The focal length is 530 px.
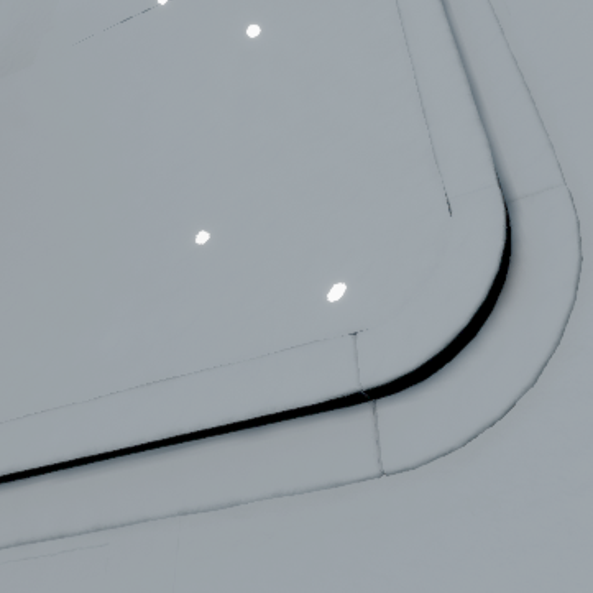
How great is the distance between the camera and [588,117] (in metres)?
3.26

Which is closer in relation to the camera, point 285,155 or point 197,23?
point 285,155

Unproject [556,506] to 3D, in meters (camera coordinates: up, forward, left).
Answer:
(-0.99, 2.58, -1.26)

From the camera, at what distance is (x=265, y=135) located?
435 centimetres

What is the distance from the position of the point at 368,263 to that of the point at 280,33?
9.62 ft

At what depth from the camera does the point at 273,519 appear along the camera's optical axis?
3285 mm

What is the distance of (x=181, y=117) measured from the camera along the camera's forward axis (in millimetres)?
5037

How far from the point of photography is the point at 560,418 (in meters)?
2.70

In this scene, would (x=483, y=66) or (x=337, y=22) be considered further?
(x=337, y=22)

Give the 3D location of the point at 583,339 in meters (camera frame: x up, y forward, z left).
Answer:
(-0.23, 2.77, -1.58)

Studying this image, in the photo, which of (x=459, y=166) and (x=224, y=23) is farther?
(x=224, y=23)

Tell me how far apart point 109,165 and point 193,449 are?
117 inches

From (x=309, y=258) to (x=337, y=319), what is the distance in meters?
0.52

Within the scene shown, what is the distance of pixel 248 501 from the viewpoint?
335 centimetres

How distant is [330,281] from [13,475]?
8.54ft

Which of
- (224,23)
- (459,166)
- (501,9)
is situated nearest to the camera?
(459,166)

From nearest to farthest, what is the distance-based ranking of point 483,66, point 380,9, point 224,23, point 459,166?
point 459,166 < point 483,66 < point 380,9 < point 224,23

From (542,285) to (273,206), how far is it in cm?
199

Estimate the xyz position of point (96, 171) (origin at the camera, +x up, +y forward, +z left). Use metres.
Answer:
(1.26, 5.28, 1.92)

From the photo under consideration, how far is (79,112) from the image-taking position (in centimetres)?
600

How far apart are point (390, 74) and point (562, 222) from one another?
1.86 m

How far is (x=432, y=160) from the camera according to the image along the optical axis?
343 centimetres

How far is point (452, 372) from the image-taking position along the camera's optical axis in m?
3.00
